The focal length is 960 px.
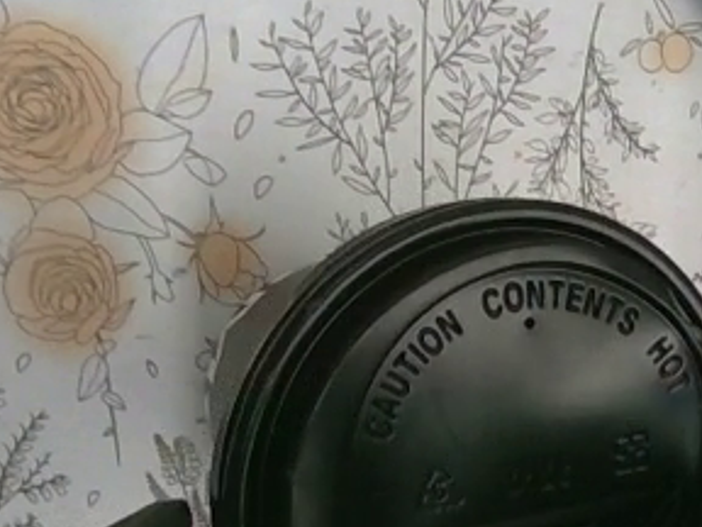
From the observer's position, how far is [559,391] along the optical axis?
5.15 inches

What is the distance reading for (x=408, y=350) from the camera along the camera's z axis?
127mm

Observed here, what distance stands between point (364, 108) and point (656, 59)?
0.082m

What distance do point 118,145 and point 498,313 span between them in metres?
0.140

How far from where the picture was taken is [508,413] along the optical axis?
0.129m

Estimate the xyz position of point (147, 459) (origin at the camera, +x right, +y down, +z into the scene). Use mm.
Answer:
(-51, 50, 246)

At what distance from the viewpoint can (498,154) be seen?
256mm

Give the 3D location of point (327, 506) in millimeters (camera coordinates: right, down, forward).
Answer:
(-3, 32, 125)

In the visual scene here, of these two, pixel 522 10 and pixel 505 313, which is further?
pixel 522 10

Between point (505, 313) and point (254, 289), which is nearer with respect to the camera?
point (505, 313)

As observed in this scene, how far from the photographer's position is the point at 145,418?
246 mm

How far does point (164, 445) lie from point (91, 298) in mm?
40

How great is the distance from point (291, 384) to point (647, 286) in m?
0.053

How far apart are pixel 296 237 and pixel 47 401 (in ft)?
0.239

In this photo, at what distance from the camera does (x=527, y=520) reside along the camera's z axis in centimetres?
13.0

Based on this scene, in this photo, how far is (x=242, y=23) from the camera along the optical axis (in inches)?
9.68

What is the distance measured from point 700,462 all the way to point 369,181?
13.6cm

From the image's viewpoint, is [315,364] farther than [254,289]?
No

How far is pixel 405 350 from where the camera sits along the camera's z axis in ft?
0.416

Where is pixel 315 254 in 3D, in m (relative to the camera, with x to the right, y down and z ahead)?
(-0.008, -0.002, 0.251)

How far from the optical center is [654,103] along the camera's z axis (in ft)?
0.861
